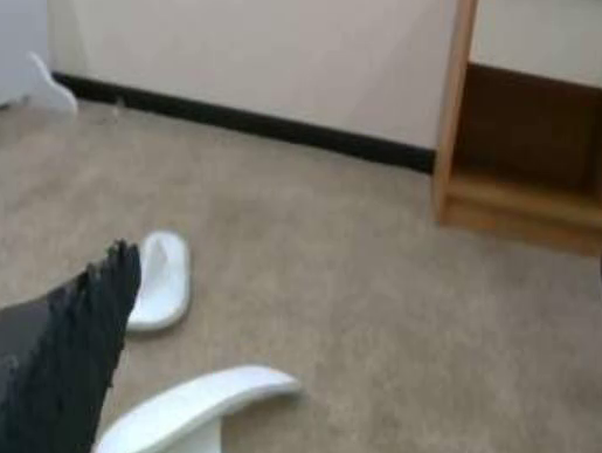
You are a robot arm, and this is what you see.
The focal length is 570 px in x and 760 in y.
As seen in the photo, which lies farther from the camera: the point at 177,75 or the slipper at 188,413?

The point at 177,75 sits farther back.

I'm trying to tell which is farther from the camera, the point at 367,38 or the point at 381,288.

That's the point at 367,38.

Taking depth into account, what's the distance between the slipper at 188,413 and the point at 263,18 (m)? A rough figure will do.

Somewhere around 1.11 m.

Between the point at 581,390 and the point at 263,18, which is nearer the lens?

Going with the point at 581,390.

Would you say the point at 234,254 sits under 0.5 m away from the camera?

No.

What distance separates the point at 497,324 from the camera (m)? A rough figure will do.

The depth is 0.96 m.

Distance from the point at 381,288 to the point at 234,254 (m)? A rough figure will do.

Roughly 0.27 m.

